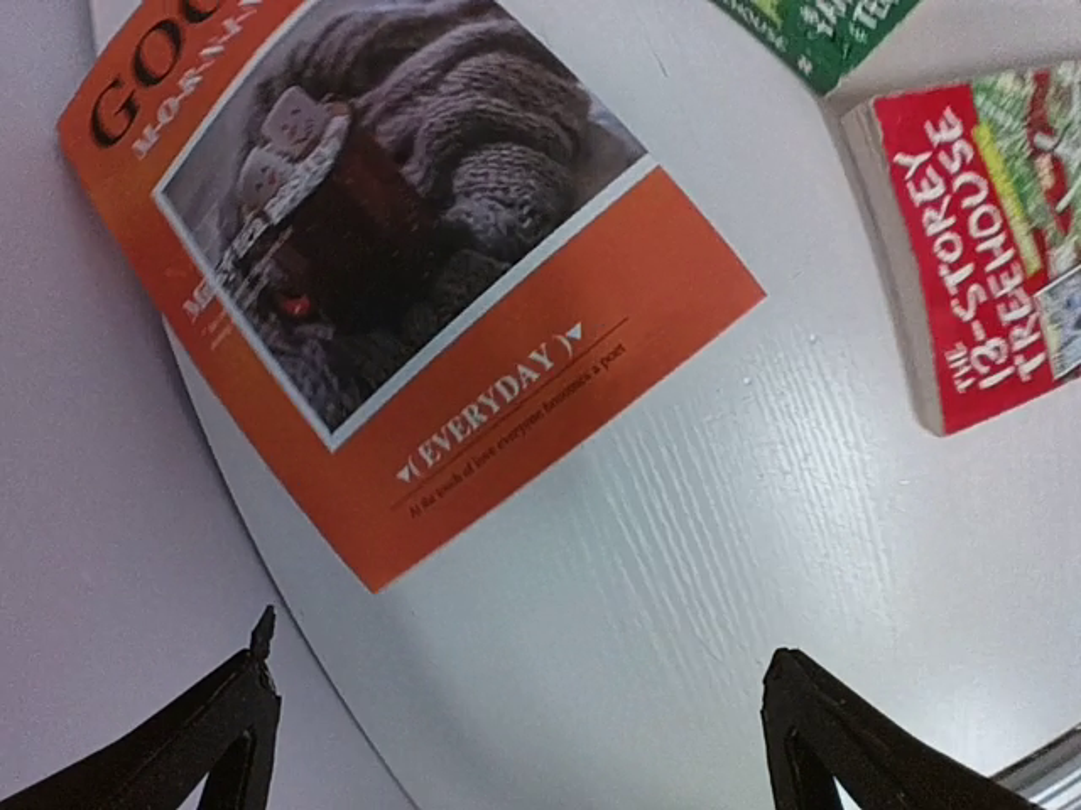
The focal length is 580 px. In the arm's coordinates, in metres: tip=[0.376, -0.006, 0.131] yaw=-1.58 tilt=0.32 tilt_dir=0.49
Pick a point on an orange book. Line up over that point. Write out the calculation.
Orange book: pixel (423, 262)
Spot straight below the gripper: (579, 477)
Error right in the picture ≈ -0.048 m
Error up in the picture ≈ 0.081 m
Picture right, in the arm's axes = (cos(yaw), sin(yaw)) = (cos(-1.58), sin(-1.58)) = (-0.009, -1.000)
Picture up, in the arm's axes = (-sin(yaw), cos(yaw)) = (1.000, -0.009)
Move = error right × picture right + error up × picture up = -0.048 × (-0.009, -1.000) + 0.081 × (1.000, -0.009) = (0.081, 0.047) m
Target = tip + move = (0.376, -0.006) + (0.081, 0.047) = (0.457, 0.041) m
Length of the move = √(0.081² + 0.047²) = 0.094 m
Lined up before moving (within 0.02 m)? 0.094 ≥ 0.02, so no
